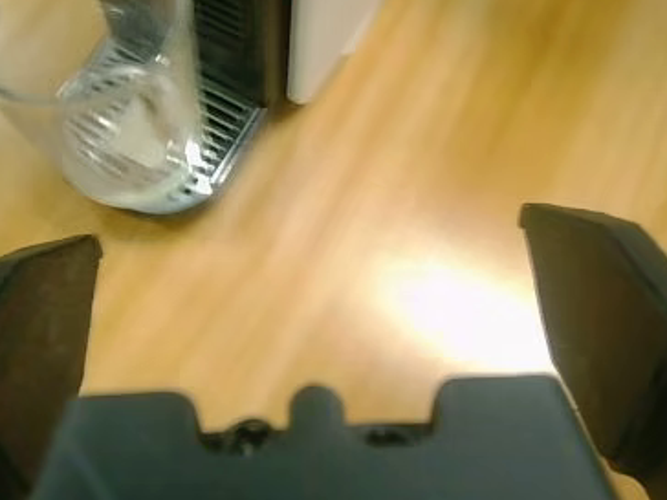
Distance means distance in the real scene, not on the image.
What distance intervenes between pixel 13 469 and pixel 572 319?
0.097 m

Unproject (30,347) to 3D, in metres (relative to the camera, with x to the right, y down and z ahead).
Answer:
(-0.050, 0.016, 0.087)

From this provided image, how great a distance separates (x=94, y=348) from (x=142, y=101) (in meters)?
0.119

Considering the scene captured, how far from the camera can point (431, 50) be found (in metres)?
0.309

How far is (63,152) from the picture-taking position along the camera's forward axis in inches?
7.48

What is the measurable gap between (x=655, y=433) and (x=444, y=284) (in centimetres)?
18.4

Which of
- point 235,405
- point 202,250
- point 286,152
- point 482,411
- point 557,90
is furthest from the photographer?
point 557,90

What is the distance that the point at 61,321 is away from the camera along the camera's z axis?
9.8 cm

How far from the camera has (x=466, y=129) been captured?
295 millimetres

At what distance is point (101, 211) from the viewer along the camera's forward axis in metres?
0.256

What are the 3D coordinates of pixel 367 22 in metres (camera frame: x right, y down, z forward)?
(0.018, -0.125, 0.308)

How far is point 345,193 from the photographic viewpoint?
0.902 feet

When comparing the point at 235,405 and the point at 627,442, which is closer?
the point at 627,442

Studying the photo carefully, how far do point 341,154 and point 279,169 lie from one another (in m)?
0.033

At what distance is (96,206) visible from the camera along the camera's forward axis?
0.257 meters

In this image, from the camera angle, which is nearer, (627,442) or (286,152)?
(627,442)

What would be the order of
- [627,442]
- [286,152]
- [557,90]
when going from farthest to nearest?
[557,90] > [286,152] > [627,442]

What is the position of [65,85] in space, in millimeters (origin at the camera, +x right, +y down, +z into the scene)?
(-120, -74, 242)

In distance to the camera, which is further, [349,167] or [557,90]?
[557,90]

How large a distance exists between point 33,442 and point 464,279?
0.216 metres

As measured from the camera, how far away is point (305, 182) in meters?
0.274

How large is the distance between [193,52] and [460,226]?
0.500ft

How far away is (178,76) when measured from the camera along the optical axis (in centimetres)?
18.6
